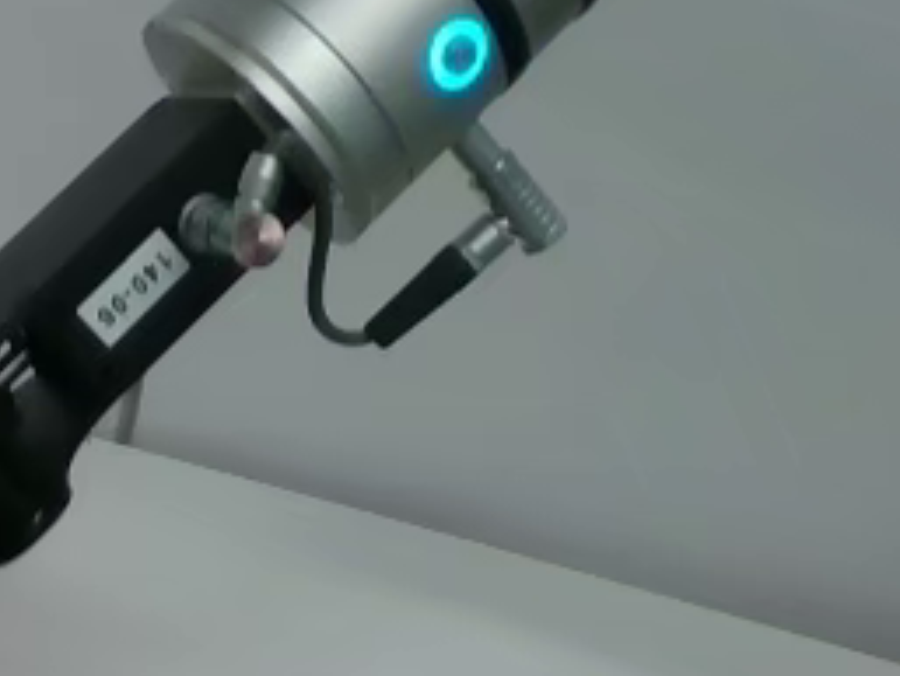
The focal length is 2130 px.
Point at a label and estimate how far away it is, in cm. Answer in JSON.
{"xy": [148, 274], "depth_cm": 41.7}
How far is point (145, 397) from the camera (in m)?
0.82
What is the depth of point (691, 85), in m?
0.77
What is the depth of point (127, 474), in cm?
78.7
